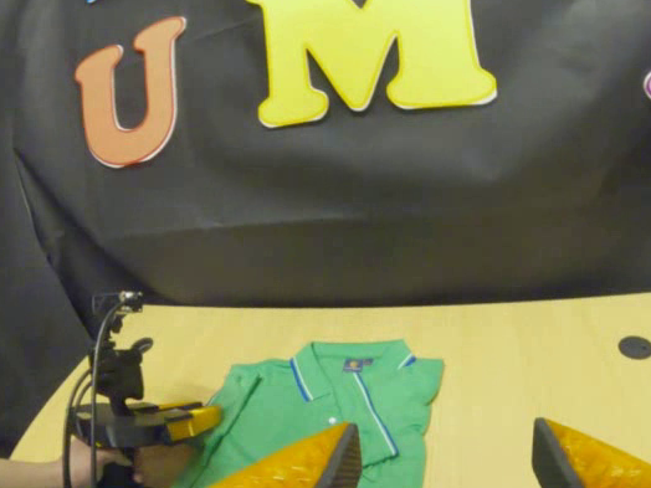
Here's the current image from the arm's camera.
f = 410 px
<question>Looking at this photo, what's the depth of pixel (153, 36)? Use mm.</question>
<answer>614 mm.</answer>
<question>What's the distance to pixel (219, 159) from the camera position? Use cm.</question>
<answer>66.1 cm.</answer>
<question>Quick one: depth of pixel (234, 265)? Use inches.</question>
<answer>29.2 in.</answer>
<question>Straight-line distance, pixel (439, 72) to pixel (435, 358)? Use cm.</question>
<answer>46.3 cm.</answer>
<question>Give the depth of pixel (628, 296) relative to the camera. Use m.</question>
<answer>0.536 m.</answer>
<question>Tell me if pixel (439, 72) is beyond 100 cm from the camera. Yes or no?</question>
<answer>No.</answer>
